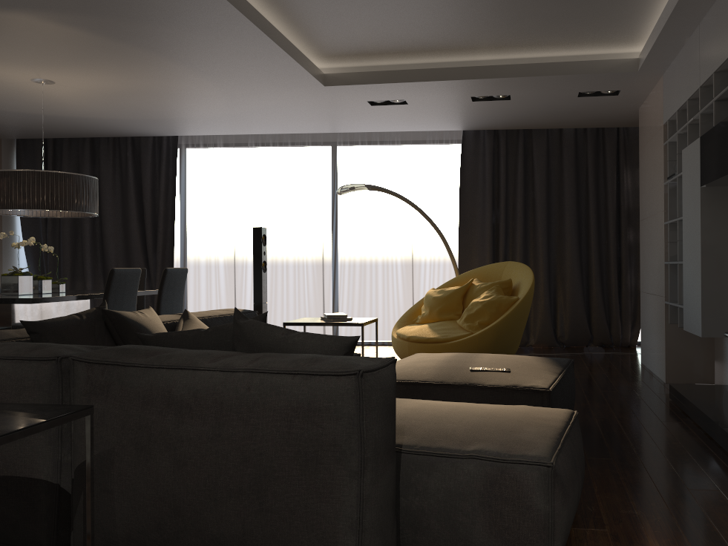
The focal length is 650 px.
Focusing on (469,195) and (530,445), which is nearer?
(530,445)

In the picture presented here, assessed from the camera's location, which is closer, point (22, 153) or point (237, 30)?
point (237, 30)

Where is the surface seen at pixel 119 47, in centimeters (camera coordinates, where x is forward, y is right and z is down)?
(474, -169, -157)

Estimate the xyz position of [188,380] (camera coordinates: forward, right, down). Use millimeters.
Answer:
(2036, -522, 324)

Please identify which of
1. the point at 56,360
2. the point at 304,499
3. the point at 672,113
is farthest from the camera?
the point at 672,113

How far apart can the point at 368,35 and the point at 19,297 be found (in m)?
3.12

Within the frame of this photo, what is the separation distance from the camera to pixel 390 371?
1.96m

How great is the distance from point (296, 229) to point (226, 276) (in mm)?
1045

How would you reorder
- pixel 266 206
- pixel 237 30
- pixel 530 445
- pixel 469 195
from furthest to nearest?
pixel 266 206
pixel 469 195
pixel 237 30
pixel 530 445

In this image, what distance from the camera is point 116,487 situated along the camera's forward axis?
209cm

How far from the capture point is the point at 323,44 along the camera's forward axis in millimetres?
5098

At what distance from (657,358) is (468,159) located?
10.5 ft

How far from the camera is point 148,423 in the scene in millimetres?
2057

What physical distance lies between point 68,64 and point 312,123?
8.31 ft

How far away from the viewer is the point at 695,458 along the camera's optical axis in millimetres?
3094

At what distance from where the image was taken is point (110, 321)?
11.0ft

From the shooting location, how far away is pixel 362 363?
190 cm

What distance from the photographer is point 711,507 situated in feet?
8.06

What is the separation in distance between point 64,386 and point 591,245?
6.13 meters

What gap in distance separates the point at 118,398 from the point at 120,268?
3.09 meters

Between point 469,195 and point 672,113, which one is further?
point 469,195

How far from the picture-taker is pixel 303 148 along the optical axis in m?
8.05

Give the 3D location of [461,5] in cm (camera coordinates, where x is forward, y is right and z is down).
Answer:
(426, 64, -177)
